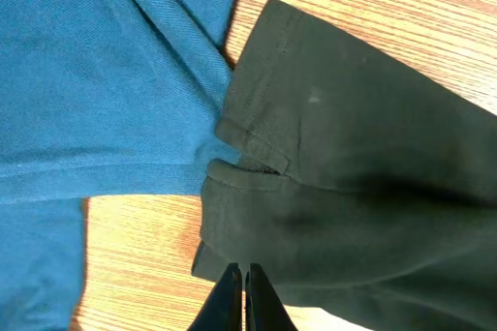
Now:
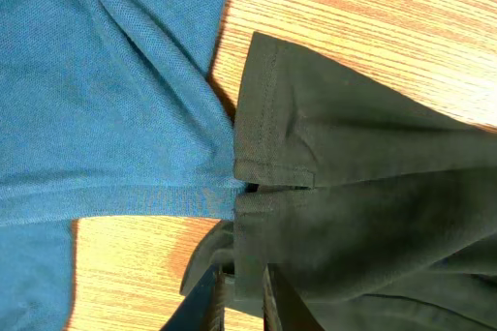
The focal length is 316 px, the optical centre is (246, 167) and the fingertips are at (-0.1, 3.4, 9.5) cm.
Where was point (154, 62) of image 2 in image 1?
[166, 33]
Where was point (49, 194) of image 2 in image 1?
[60, 171]
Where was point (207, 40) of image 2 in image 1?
[222, 11]
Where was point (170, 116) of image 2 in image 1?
[183, 90]
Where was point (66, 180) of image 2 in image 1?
[76, 157]
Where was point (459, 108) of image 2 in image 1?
[486, 86]
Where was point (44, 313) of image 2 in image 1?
[56, 291]
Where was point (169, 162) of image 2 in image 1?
[181, 139]
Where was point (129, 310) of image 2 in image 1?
[140, 290]
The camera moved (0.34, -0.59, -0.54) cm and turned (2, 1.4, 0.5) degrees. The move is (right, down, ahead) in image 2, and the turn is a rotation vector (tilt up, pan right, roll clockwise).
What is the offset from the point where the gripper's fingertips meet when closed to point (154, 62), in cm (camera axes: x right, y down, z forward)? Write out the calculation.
Same point in image 1: (166, 33)
Lens distortion: small
Without the rotation = (166, 33) rotated by (-2, -1.4, -0.5) degrees = (158, 46)
Disparity in y = 46 − 62 = -16 px
Pixels from centre = 46 − 167 = -121 px
Depth = (focal length × move down − pixels from centre × move ahead) ÷ disparity = (316 × (-0.59) − (-121) × (-0.54)) ÷ (-16) = (-186.44 − 65.34) ÷ (-16) = -251.78 ÷ (-16) = 15.7 cm
Right of the camera = (x − centre x) × depth ÷ focal length = (154 − 246) × 15.7 ÷ 316 = -4.6 cm
Down from the camera = (y − centre y) × depth ÷ focal length = (62 − 167) × 15.7 ÷ 316 = -5.2 cm
Offset = (right, down, depth) − fingertips = (-4.6, -5.2, 15.7) − (-0.1, 3.4, 9.5) = (-4.5, -8.6, 6.2) cm
Between the fingers? no
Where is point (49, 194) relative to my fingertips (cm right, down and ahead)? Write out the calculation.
Same point in image 1: (60, 171)
Lens distortion: small
Without the rotation = (60, 171) rotated by (-2, -1.4, -0.5) degrees = (49, 184)
Disparity in y = 184 − 194 = -10 px
Pixels from centre = 184 − 167 = 17 px
Depth = (focal length × move down − pixels from centre × move ahead) ÷ disparity = (316 × (-0.59) − 17 × (-0.54)) ÷ (-10) = (-186.44 − (-9.18)) ÷ (-10) = -177.26 ÷ (-10) = 17.7 cm
Right of the camera ≈ -11.2 cm
Down from the camera ≈ 1.5 cm
Offset = (right, down, depth) − fingertips = (-11.2, 1.5, 17.7) − (-0.1, 3.4, 9.5) = (-11.1, -1.9, 8.2) cm
Between the fingers? no
